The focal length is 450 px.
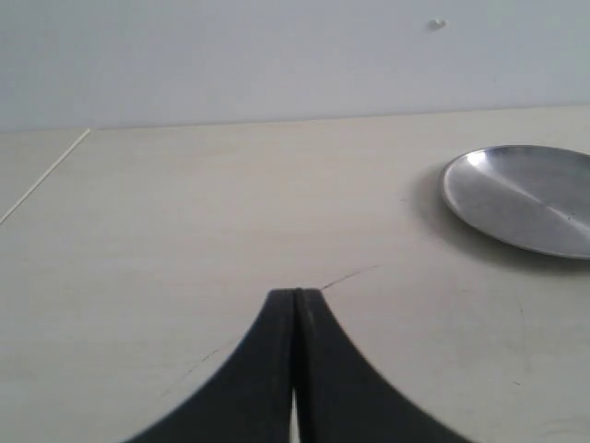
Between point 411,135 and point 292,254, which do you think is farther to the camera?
point 411,135

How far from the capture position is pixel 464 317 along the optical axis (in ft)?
1.126

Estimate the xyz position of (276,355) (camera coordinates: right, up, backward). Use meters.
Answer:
(-0.003, -0.028, -0.083)

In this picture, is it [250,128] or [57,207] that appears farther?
[250,128]

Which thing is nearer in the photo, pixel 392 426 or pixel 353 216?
pixel 392 426

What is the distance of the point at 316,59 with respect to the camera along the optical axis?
64.3cm

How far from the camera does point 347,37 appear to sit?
2.051ft

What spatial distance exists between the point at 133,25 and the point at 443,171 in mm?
447

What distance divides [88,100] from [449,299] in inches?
22.87

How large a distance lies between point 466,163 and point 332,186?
0.502 ft

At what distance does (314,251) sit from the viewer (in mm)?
421

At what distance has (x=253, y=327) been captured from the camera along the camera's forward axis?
9.4 cm

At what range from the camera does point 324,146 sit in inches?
24.01

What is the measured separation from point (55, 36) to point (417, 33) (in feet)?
1.617

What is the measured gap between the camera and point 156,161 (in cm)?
60.8

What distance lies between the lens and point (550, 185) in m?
0.484

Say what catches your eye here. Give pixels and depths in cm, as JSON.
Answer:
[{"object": "plate", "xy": [520, 198], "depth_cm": 47.1}]

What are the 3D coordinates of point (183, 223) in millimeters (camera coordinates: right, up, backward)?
(-115, -24, -477)
